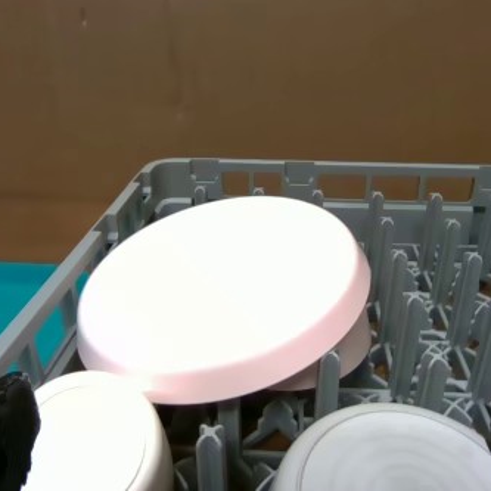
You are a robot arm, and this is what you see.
The real-world width of the pale pink bowl at (223,298) is close to 17 cm.
